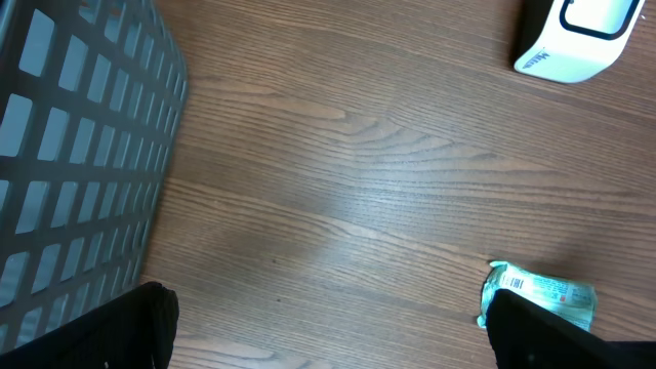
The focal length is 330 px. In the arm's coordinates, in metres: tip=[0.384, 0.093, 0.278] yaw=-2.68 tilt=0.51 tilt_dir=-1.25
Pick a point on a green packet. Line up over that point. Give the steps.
Green packet: pixel (566, 296)
Going straight down, the gripper lands at: (308, 227)
Error right in the image ≈ 0.293 m
Error up in the image ≈ -0.076 m
Image right, in the arm's axes = (cos(yaw), sin(yaw)) = (cos(-2.68), sin(-2.68)) = (-0.895, -0.445)
Image up, in the arm's axes = (-sin(yaw), cos(yaw)) = (0.445, -0.895)
Move = error right · image right + error up · image up = 0.293 · (-0.895, -0.445) + (-0.076) · (0.445, -0.895) = (-0.296, -0.062) m
Target = tip + move = (0.384, 0.093) + (-0.296, -0.062) = (0.088, 0.031) m
Distance to move = √((-0.296)² + (-0.062)²) = 0.302 m
Lined up before the move (within 0.02 m)? 0.302 ≥ 0.02, so no
